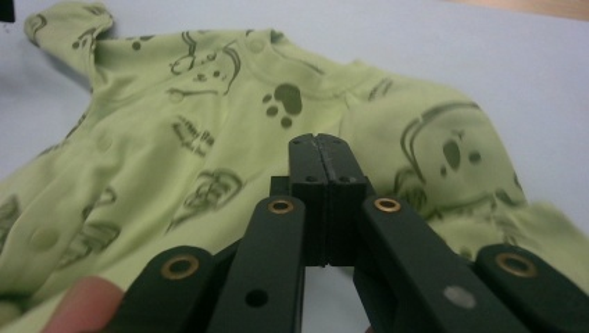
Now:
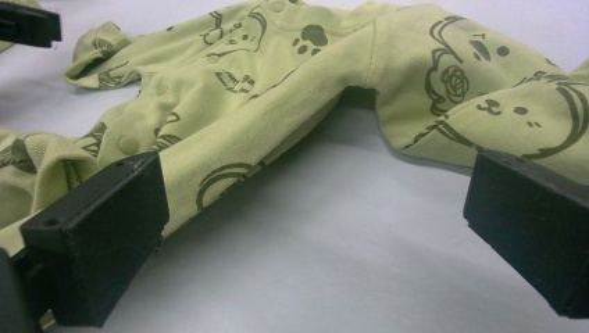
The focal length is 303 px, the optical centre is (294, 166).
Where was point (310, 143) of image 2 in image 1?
hidden
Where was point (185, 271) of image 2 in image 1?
out of view
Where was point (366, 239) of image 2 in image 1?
out of view
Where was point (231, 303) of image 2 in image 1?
out of view
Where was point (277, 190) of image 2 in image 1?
hidden
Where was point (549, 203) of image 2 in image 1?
on the gripper
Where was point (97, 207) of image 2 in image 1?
on the gripper
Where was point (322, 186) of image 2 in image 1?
hidden
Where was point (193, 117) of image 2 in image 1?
[126, 201]
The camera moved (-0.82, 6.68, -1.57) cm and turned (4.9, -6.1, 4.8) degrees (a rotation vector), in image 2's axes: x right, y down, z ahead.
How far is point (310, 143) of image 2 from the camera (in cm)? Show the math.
Same point in image 1: hidden, so can't triangulate
Depth by eye ≈ 16.4 cm
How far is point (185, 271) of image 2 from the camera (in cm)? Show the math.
Same point in image 1: out of view, so can't triangulate
Depth by eye ≈ 13.0 cm
